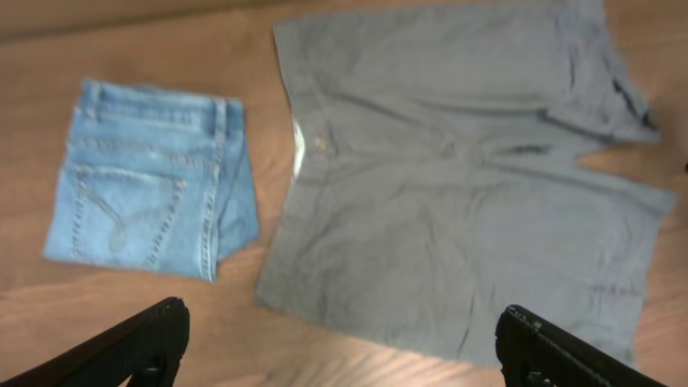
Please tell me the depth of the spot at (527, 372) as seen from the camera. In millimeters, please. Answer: 82 mm
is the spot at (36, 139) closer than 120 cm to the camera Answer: yes
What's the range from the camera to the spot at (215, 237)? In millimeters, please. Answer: 448 mm
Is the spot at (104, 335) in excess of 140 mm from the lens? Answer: no
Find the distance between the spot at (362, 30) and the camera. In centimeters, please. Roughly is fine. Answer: 54 cm
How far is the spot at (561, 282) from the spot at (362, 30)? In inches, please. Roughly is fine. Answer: 19 in
